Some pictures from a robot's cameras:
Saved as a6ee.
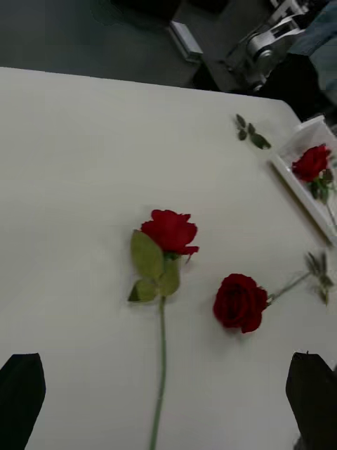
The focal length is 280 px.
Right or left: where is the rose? Right
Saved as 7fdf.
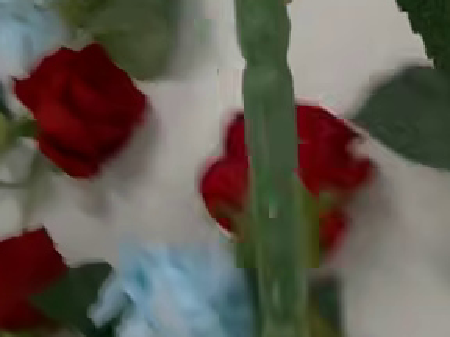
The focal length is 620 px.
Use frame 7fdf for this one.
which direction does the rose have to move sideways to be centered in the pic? Right
